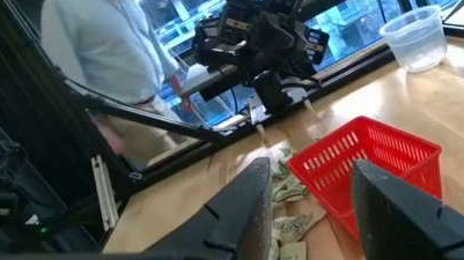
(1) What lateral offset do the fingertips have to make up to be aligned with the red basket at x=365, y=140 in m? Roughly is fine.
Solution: right 0.09 m
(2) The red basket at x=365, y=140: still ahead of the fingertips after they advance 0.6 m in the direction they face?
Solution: no
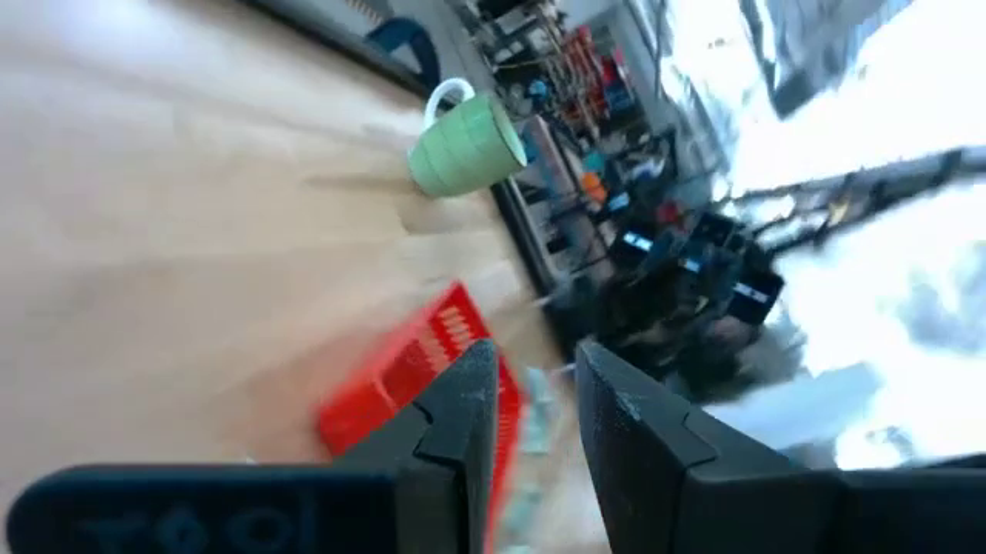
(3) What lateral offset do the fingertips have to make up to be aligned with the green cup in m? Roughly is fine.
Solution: left 0.04 m
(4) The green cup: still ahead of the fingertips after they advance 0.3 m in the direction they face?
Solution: yes
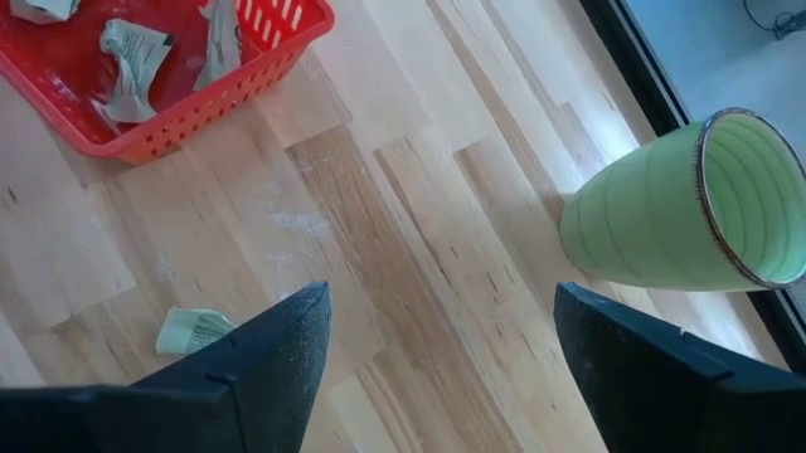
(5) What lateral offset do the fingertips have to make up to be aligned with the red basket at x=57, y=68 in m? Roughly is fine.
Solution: left 0.17 m
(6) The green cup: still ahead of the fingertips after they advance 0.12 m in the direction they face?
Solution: no
